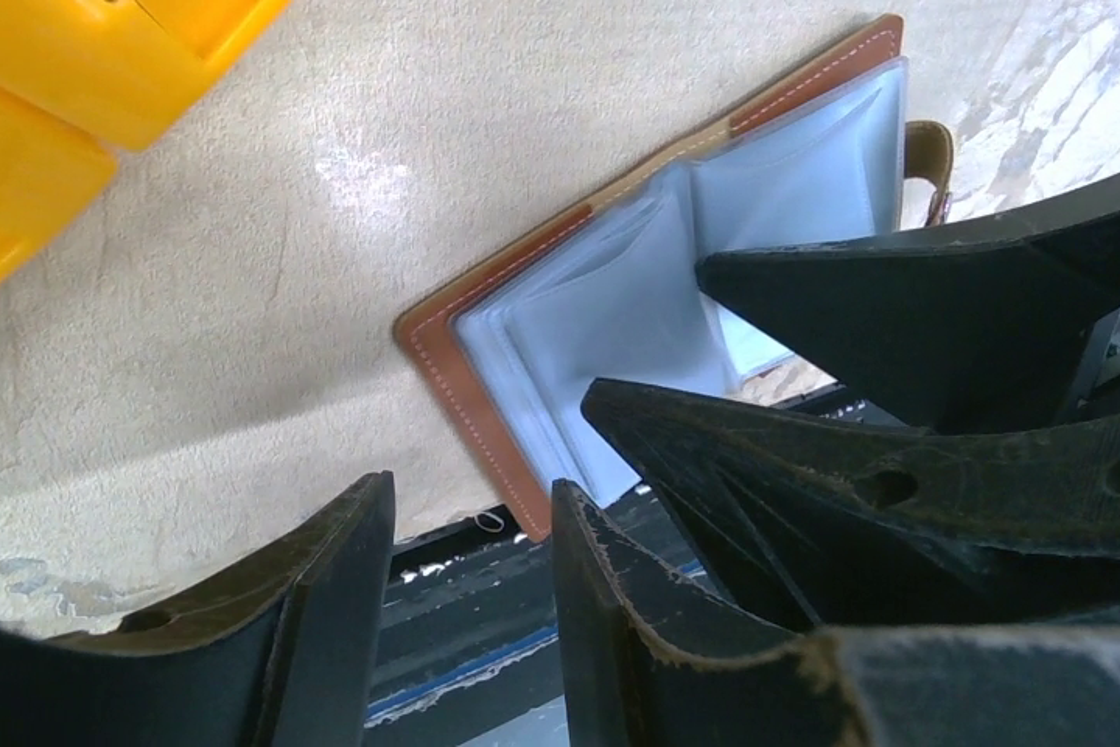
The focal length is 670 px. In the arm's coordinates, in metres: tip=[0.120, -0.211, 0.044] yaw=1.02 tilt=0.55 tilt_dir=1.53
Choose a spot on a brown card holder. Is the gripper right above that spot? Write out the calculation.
Brown card holder: pixel (868, 47)
Going straight down, the gripper lands at: (406, 400)
Gap right in the image ≈ 0.139 m
Gap up in the image ≈ 0.079 m
Image right, in the arm's axes = (cos(yaw), sin(yaw)) = (cos(1.02), sin(1.02)) = (0.523, 0.852)
Image up, in the arm's axes = (-sin(yaw), cos(yaw)) = (-0.852, 0.523)
Move = gap right * image right + gap up * image up = 0.139 * (0.523, 0.852) + 0.079 * (-0.852, 0.523) = (0.005, 0.160) m
New position = tip + move = (0.120, -0.211) + (0.005, 0.160) = (0.125, -0.051) m
Length of the move = sqrt(0.005^2 + 0.160^2) = 0.160 m
Lined up (within 0.02 m)? 0.160 >= 0.02, so no
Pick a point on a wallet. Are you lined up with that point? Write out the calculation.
Wallet: pixel (581, 307)
Going straight down, the gripper lands at: (406, 400)
Gap right in the image ≈ 0.048 m
Gap up in the image ≈ 0.020 m
Image right, in the arm's axes = (cos(yaw), sin(yaw)) = (cos(1.02), sin(1.02)) = (0.523, 0.852)
Image up, in the arm's axes = (-sin(yaw), cos(yaw)) = (-0.852, 0.523)
Move = gap right * image right + gap up * image up = 0.048 * (0.523, 0.852) + 0.020 * (-0.852, 0.523) = (0.008, 0.051) m
New position = tip + move = (0.120, -0.211) + (0.008, 0.051) = (0.128, -0.160) m
Length of the move = sqrt(0.008^2 + 0.051^2) = 0.052 m
Lined up (within 0.02 m)? 0.052 >= 0.02, so no
